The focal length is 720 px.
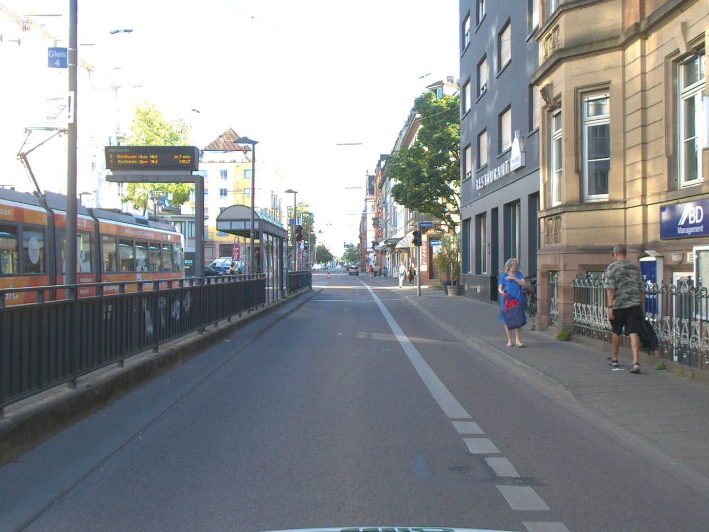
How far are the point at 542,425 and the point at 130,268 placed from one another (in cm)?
2094

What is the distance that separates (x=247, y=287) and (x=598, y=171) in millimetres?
9047

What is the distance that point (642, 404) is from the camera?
26.5ft

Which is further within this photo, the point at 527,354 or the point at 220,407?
the point at 527,354

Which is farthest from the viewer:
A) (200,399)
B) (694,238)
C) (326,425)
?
(694,238)

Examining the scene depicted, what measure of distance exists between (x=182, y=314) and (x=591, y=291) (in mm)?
8092

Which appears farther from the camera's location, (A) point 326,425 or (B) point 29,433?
(A) point 326,425

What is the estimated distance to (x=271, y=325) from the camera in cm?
1742

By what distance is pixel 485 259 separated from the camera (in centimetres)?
2946

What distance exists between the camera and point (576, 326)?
14.3m

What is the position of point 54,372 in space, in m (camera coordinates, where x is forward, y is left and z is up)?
(6.23, 2.60, -0.88)

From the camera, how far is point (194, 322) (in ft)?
38.1

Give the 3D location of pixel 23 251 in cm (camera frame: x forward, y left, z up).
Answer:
(1745, 805, 33)

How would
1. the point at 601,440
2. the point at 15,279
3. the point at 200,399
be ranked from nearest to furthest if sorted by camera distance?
the point at 601,440
the point at 200,399
the point at 15,279

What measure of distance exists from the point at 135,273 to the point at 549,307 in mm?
15838

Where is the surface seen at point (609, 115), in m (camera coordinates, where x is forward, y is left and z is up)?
(14.11, -5.04, 2.84)

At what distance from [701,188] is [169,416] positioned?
28.4 feet

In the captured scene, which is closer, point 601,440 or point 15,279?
point 601,440

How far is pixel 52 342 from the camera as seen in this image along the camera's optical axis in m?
6.09

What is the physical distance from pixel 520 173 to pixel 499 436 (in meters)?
16.6

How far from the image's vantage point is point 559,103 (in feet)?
50.4

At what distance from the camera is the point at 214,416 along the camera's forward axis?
24.8ft

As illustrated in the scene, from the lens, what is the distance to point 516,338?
13590 mm
